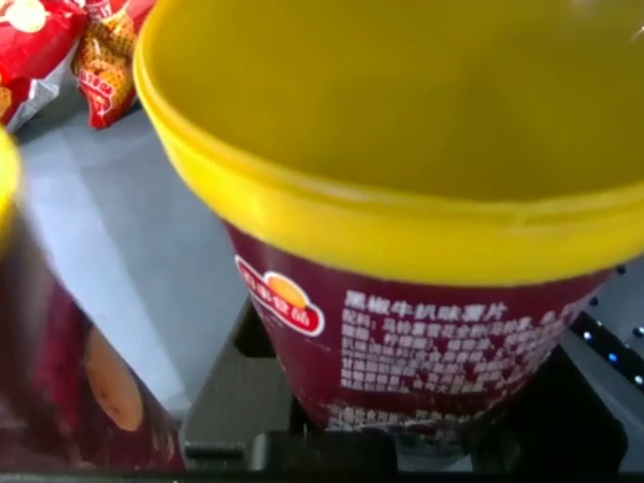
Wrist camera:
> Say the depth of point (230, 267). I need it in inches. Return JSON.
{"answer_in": 13.3}
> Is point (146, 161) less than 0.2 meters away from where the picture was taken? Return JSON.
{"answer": false}
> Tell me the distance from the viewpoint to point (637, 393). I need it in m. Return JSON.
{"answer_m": 0.211}
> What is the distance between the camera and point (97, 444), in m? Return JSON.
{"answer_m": 0.149}
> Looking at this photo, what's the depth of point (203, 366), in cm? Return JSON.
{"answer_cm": 28.5}
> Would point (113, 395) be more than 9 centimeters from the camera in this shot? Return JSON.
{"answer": true}
